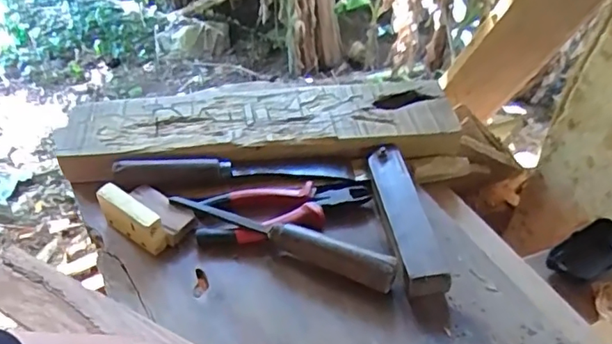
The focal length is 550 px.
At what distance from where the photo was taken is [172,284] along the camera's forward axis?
0.518 m

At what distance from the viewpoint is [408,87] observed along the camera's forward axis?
28.05 inches

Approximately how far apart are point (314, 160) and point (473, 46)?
16.02 inches

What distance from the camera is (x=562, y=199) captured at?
78.1cm

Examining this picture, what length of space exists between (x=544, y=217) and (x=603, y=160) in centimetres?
12.8

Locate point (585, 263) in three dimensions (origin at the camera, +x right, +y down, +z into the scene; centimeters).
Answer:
(32.2, 10.9, 66.5)

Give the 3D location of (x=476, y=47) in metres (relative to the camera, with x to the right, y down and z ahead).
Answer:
(0.258, -0.187, 0.907)

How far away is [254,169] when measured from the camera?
0.625 m

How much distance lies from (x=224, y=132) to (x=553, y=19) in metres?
0.544

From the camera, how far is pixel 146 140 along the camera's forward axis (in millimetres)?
632

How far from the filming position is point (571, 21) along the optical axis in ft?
2.937

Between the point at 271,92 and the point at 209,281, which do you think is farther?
the point at 271,92

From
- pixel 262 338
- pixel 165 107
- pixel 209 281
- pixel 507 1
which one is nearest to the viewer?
pixel 262 338

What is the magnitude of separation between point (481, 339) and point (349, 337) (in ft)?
0.373

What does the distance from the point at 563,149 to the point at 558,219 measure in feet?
0.326

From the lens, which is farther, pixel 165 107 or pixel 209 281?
pixel 165 107

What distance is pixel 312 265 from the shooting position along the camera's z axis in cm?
53.1

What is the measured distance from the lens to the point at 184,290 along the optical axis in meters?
0.514

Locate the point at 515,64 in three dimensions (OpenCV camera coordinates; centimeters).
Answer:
(33.6, -16.9, 96.0)

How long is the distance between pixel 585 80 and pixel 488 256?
0.927ft

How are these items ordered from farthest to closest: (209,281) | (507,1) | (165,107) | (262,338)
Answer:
(507,1)
(165,107)
(209,281)
(262,338)

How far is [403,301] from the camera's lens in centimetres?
50.9

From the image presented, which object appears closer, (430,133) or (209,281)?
(209,281)
